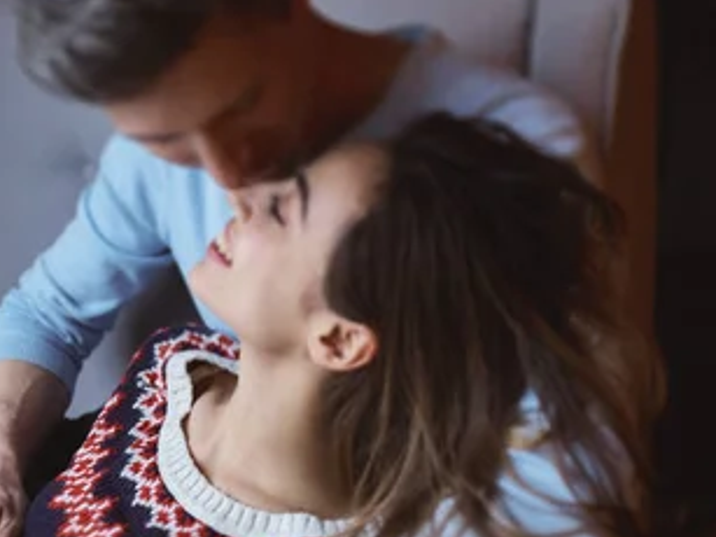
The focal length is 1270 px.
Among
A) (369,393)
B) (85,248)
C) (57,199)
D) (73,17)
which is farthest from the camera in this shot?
(57,199)

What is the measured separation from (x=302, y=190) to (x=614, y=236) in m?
0.22

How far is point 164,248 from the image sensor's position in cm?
109

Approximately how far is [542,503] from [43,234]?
0.70 m

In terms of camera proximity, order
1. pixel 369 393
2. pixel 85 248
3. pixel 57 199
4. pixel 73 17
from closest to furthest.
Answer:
pixel 73 17 < pixel 369 393 < pixel 85 248 < pixel 57 199

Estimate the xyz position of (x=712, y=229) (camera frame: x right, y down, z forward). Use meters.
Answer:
(0.46, -0.05, 1.69)

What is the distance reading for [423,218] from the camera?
0.79 m

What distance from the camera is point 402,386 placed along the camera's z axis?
85 cm

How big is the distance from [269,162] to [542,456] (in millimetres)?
258

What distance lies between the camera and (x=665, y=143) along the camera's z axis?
1642 mm

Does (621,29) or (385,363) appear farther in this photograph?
(621,29)

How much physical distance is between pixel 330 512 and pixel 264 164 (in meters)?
0.26

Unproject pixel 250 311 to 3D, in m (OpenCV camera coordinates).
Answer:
(-0.07, 0.03, 0.85)

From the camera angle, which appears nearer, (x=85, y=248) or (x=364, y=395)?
(x=364, y=395)

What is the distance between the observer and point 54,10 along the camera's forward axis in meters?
0.72

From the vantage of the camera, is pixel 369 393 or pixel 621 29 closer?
pixel 369 393

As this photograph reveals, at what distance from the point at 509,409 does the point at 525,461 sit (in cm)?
4

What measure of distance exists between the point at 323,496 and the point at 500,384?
167mm

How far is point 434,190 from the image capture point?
31.0 inches

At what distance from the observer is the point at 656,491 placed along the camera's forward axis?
86 cm

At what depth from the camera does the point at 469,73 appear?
0.90 m

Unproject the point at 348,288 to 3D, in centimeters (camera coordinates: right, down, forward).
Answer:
(-1, 1, 81)

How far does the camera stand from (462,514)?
2.66 feet
